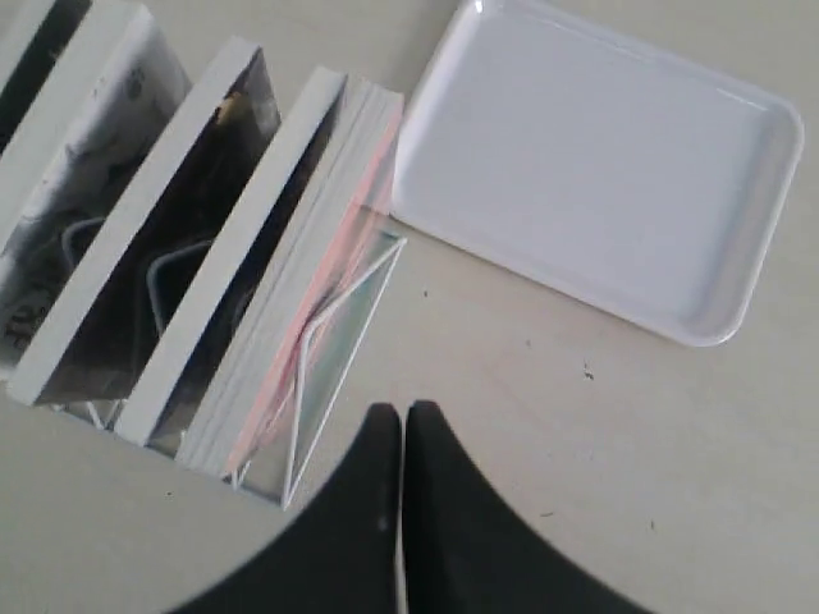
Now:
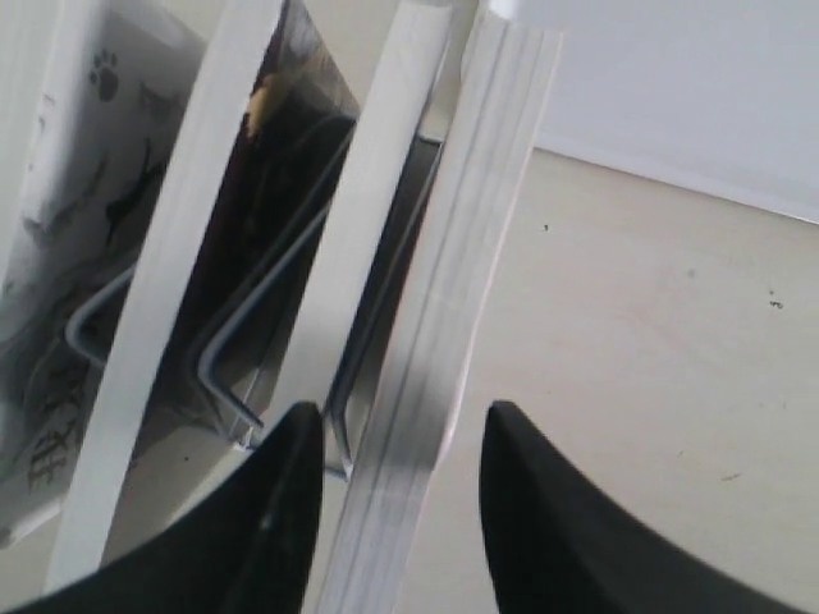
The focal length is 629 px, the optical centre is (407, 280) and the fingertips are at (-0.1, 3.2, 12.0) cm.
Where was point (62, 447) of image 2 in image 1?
[30, 325]
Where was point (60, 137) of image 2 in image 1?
[101, 106]
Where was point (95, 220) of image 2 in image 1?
[101, 170]
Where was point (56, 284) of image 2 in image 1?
[68, 199]
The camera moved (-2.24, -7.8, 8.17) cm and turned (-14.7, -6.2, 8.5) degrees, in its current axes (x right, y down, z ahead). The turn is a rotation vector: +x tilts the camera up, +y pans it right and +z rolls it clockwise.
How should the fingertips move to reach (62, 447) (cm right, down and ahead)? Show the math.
In image 1: (30, 325)
Lens distortion: small
Without the rotation = (30, 325) rotated by (14.7, 6.2, -8.5) degrees = (114, 213)
Disparity in y = 213 - 447 = -234 px
Pixels from centre = 213 - 280 = -67 px
Depth = (focal length · move down - pixels from centre · move ahead) / disparity = (629 · (-7.8) - (-67) · 8.17) / (-234) = (-4906.2 - (-547.39)) / (-234) = -4358.81 / (-234) = 18.6 cm
Right of the camera = (x - centre x) · depth / focal length = (62 - 407) · 18.6 / 629 = -10.2 cm
Down from the camera = (y - centre y) · depth / focal length = (447 - 280) · 18.6 / 629 = 4.9 cm
From the fingertips = (right, down, depth) - fingertips = (-10.2, 4.9, 18.6) - (-0.1, 3.2, 12.0) = (-10.1, 1.7, 6.6) cm
Is that point where the fingertips would close? no
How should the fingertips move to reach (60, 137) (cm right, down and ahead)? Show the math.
In image 1: (101, 106)
Lens distortion: small
Without the rotation = (101, 106) rotated by (14.7, 6.2, -8.5) degrees = (120, -23)
Disparity in y = -23 - 137 = -160 px
Pixels from centre = -23 - 280 = -303 px
Depth = (focal length · move down - pixels from centre · move ahead) / disparity = (629 · (-7.8) - (-303) · 8.17) / (-160) = (-4906.2 - (-2475.51)) / (-160) = -2430.69 / (-160) = 15.2 cm
Right of the camera = (x - centre x) · depth / focal length = (60 - 407) · 15.2 / 629 = -8.4 cm
Down from the camera = (y - centre y) · depth / focal length = (137 - 280) · 15.2 / 629 = -3.5 cm
From the fingertips = (right, down, depth) - fingertips = (-8.4, -3.5, 15.2) - (-0.1, 3.2, 12.0) = (-8.3, -6.7, 3.2) cm
Is that point where the fingertips would close? no
